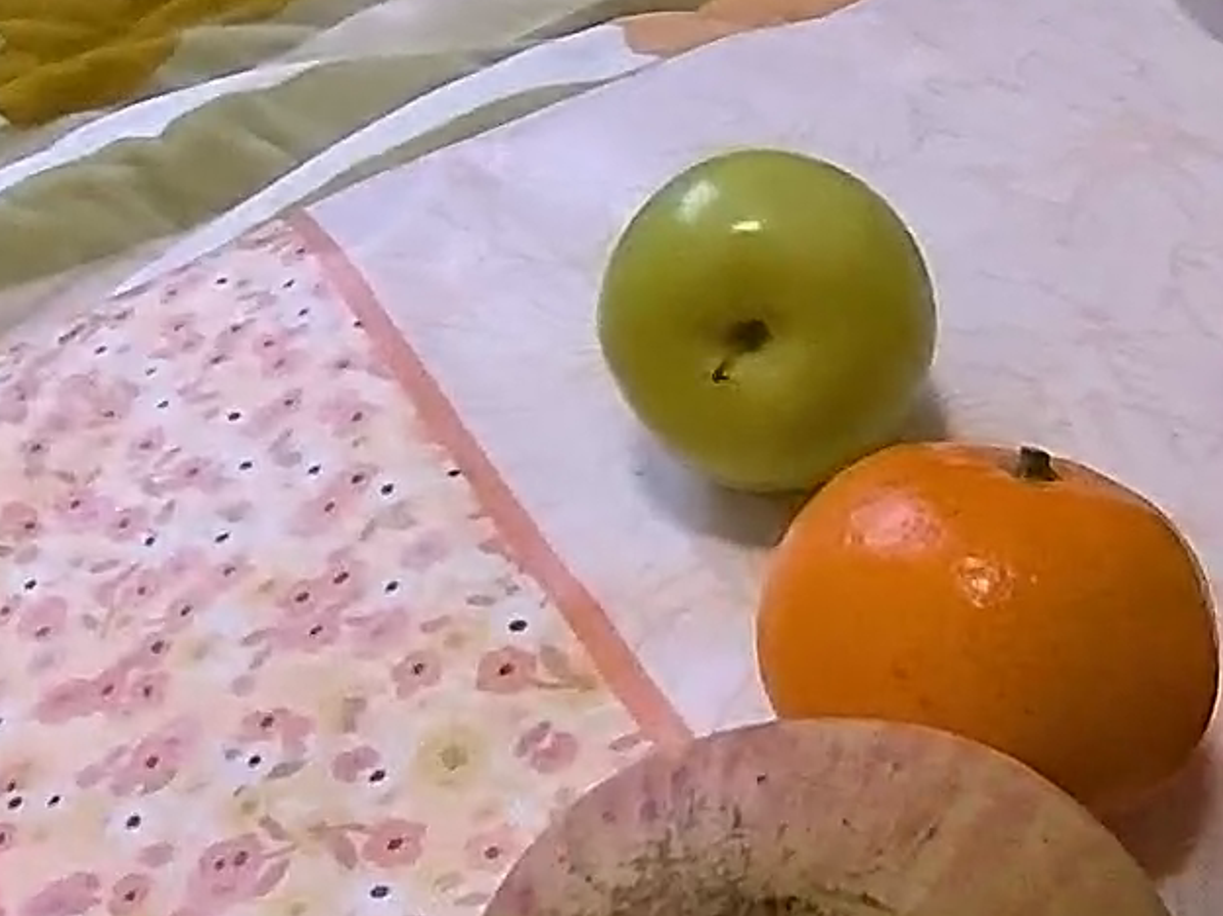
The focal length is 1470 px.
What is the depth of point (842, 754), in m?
0.126
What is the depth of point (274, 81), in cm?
69.9
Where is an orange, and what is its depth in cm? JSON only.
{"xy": [1020, 605], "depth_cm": 16.8}
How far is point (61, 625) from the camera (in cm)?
23.7
